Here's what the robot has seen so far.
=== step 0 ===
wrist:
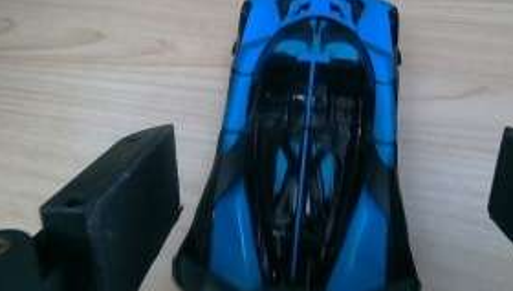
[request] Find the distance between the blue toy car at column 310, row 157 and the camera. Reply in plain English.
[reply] The depth is 126 mm.
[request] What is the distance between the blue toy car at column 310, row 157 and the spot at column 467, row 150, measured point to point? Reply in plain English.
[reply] I'd say 73 mm.
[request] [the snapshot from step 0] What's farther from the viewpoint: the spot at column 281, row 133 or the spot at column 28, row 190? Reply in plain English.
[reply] Probably the spot at column 28, row 190.
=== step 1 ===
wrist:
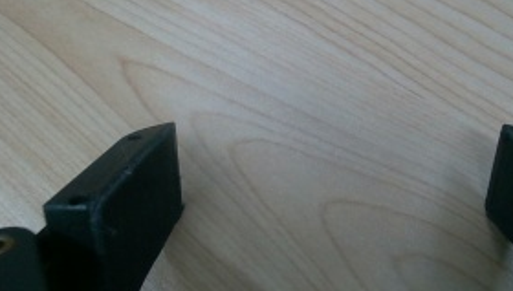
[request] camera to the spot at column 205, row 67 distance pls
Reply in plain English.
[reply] Roughly 124 mm.
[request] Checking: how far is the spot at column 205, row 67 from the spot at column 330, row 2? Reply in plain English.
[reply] Best guess: 48 mm.
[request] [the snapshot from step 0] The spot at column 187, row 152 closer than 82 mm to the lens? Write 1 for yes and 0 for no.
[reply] 0
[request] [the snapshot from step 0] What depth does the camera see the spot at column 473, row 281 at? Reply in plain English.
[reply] Around 132 mm.
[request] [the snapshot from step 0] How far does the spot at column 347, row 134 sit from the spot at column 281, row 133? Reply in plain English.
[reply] About 22 mm, straight-line.
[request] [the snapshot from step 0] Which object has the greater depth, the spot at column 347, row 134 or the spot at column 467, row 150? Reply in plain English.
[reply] The more distant is the spot at column 467, row 150.
